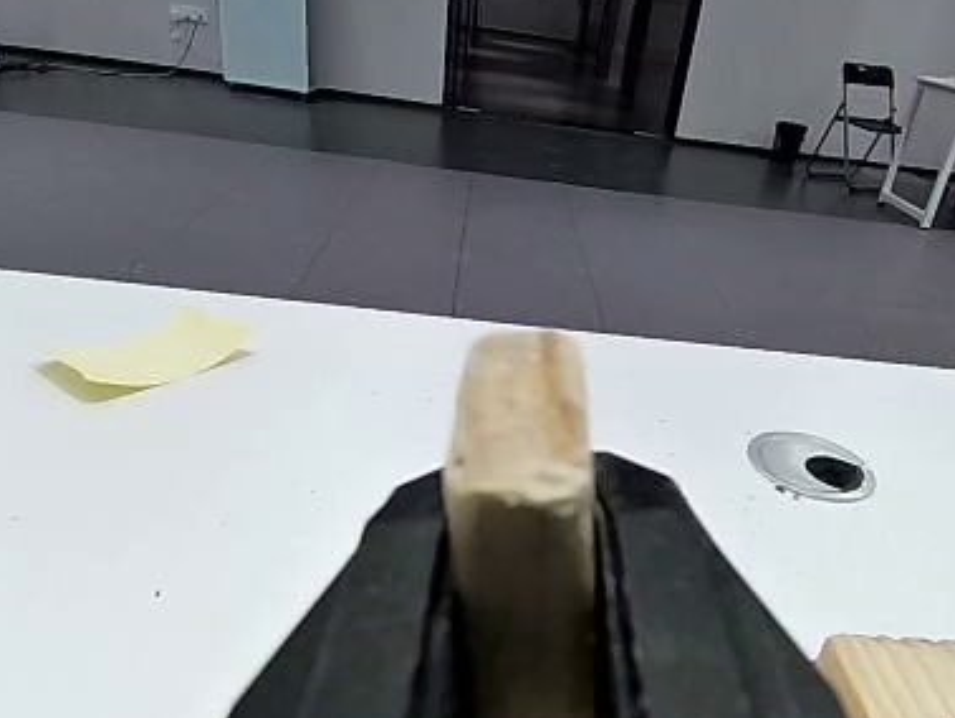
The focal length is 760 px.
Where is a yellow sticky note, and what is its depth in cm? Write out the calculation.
Pixel: (193, 342)
Edges: (83, 376), (244, 325)
Size in pixels = √((244 - 83)² + (376 - 325)²) = 169 px
Real size ≈ 8.3 cm
Depth = focal length · real size / size in pixels = 760 · 8.3 / 169 = 37.3 cm
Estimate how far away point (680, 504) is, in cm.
7.6
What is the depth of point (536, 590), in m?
0.067
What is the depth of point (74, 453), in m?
0.296
